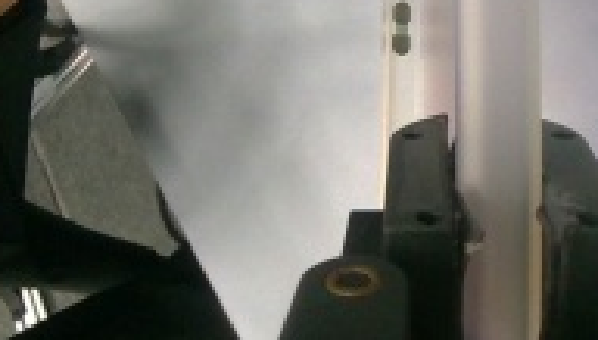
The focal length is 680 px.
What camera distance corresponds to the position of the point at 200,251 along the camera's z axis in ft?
1.097

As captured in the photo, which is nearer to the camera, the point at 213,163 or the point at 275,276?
the point at 275,276

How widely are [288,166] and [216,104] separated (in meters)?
0.057

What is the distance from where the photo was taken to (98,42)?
1.329ft

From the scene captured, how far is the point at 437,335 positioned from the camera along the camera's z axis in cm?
8.0

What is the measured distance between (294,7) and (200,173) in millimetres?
92

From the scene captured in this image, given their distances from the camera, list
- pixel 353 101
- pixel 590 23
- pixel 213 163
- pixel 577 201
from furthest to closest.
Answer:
pixel 213 163 → pixel 353 101 → pixel 590 23 → pixel 577 201

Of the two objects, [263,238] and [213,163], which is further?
[213,163]

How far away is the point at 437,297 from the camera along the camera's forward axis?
79 millimetres

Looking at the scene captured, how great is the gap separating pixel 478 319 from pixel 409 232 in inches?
0.60

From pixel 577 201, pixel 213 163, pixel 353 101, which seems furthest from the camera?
pixel 213 163

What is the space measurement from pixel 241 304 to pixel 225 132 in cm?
8.2

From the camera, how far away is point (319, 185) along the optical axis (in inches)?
11.81

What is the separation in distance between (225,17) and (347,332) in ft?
0.989

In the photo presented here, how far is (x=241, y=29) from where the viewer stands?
34.2 centimetres

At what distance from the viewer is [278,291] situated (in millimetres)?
305

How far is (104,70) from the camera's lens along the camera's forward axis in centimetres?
39.8

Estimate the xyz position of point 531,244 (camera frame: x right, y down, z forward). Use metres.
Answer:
(0.029, 0.009, 0.082)

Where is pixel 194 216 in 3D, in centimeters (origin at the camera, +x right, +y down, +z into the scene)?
(-4.9, 2.2, 34.0)

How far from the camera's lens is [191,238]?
33.9 cm

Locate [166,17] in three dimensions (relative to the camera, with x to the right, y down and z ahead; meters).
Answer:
(-0.069, -0.082, 0.376)

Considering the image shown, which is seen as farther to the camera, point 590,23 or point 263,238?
point 263,238

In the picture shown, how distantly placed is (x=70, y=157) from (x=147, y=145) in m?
1.362
